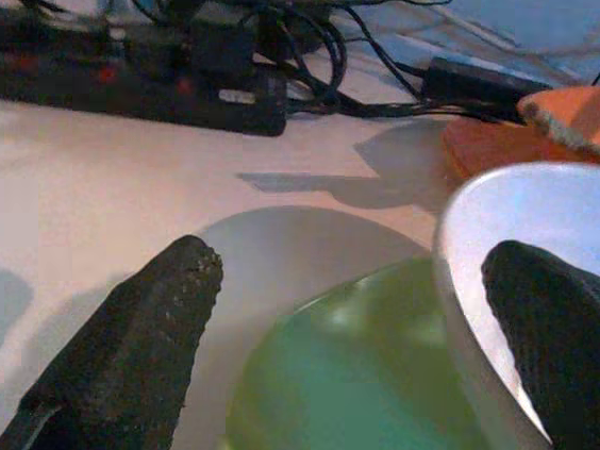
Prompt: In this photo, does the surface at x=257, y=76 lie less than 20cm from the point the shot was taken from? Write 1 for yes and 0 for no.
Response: 0

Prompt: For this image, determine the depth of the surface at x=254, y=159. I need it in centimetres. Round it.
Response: 30

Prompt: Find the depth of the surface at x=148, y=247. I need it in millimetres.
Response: 214

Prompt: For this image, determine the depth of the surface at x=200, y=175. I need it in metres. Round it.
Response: 0.27

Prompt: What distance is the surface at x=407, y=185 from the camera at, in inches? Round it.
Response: 12

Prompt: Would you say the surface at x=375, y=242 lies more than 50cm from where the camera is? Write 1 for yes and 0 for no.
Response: 0

